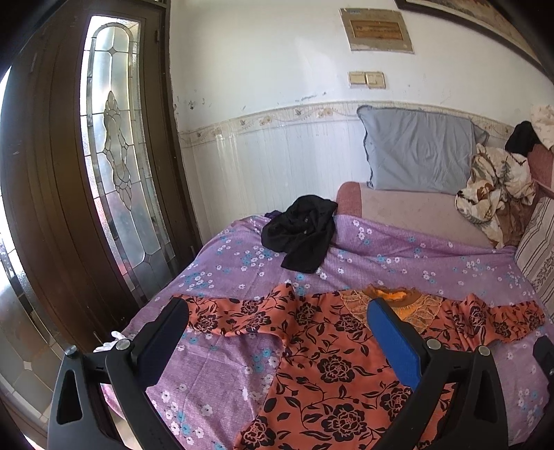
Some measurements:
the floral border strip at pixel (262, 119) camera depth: 93cm
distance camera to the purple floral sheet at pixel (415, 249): 64cm
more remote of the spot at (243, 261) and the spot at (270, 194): the spot at (270, 194)
